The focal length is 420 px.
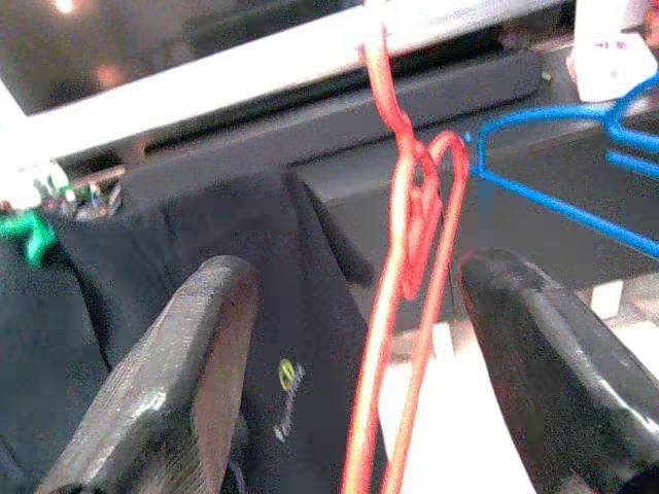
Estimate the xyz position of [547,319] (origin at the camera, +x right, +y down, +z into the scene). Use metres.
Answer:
(0.035, 0.012, 0.067)

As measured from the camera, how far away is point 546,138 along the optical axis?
0.605 meters

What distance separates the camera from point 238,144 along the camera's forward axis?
0.788m

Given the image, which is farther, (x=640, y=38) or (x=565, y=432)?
(x=640, y=38)

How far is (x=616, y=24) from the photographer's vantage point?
67.8cm

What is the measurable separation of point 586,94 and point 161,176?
79.1 centimetres

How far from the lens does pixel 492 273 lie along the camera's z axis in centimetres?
8.5

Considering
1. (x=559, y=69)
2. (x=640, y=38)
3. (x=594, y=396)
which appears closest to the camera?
(x=594, y=396)

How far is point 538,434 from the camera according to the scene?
2.73 inches

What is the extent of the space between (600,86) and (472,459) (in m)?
0.724

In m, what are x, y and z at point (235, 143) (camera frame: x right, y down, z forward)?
(-0.186, -0.194, 0.788)

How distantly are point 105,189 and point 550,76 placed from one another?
3.005ft

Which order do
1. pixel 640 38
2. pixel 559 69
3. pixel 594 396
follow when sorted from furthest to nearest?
pixel 559 69 > pixel 640 38 > pixel 594 396

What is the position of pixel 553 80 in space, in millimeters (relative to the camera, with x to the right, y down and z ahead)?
(415, -311, 776)

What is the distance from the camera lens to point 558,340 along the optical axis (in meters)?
0.064

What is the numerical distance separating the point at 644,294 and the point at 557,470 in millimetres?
1197

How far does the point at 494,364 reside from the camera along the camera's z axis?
84 millimetres

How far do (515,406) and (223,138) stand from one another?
31.29 inches

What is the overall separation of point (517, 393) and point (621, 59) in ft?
2.630

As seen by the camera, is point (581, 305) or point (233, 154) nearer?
point (581, 305)

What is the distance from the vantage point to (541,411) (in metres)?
0.068

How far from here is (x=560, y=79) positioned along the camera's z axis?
77.5cm

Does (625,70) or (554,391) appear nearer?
(554,391)
